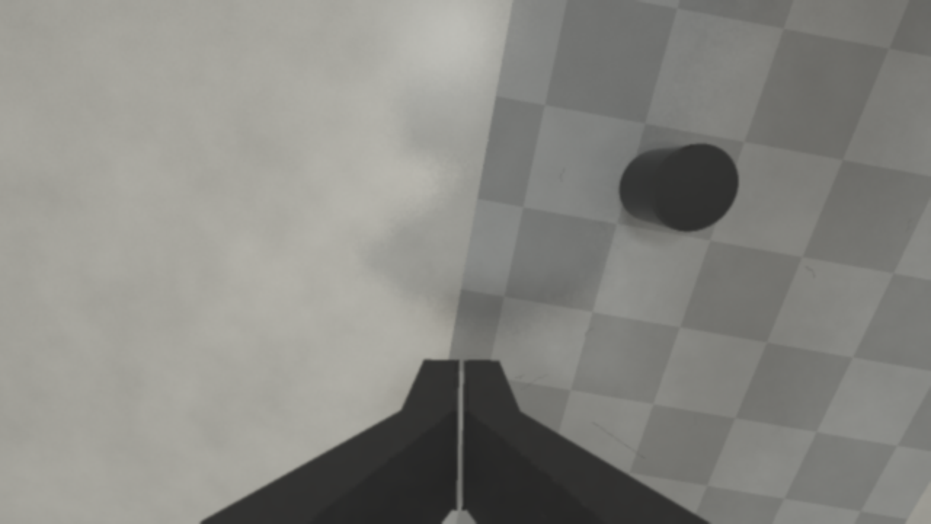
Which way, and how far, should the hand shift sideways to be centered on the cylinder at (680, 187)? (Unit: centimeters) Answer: Centering the tool tip on the cylinder at (680, 187) calls for a sideways translation of 7.3cm to the right.
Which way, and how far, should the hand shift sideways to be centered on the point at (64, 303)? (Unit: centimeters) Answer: Centering the tool tip on the point at (64, 303) calls for a sideways translation of 19.0cm to the left.
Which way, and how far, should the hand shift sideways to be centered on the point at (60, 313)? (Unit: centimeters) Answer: Centering the tool tip on the point at (60, 313) calls for a sideways translation of 19.3cm to the left.
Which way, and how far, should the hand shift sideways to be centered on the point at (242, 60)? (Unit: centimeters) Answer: Centering the tool tip on the point at (242, 60) calls for a sideways translation of 8.8cm to the left.
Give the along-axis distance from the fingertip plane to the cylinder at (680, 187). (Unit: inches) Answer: Along the tool axis, the cylinder at (680, 187) sits beyond the tool tip by 2.2in.
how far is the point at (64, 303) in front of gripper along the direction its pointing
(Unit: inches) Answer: Only counting the approach direction, the point at (64, 303) is forward of the fingertip plane by 3.7in.
